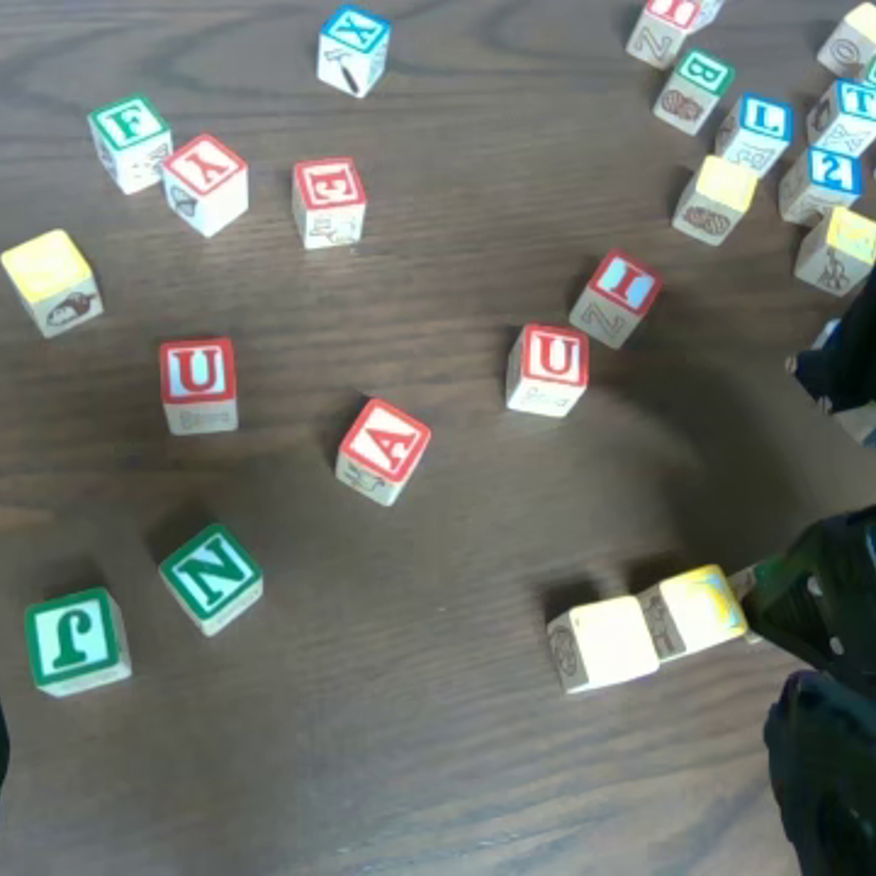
Is it the yellow-topped block located at (47, 266) or the green block located at (210, 573) that's closer to the gripper fingers?
=> the green block
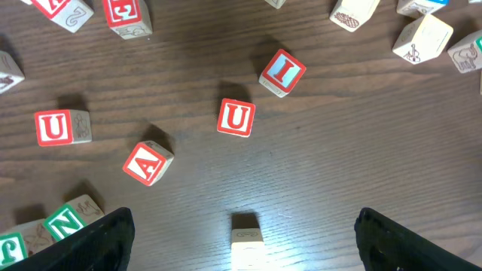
Is it the cube located at (424, 38) or the green block located at (64, 223) that's closer to the gripper fingers?
=> the green block
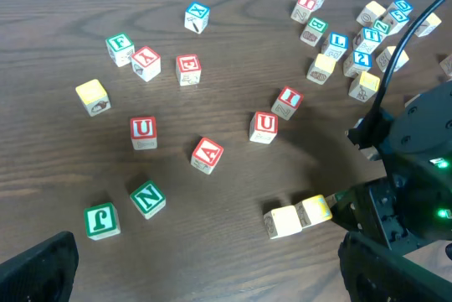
Is it the yellow-topped block located at (91, 91) or the green block located at (147, 197) that's closer to the gripper fingers?
=> the green block
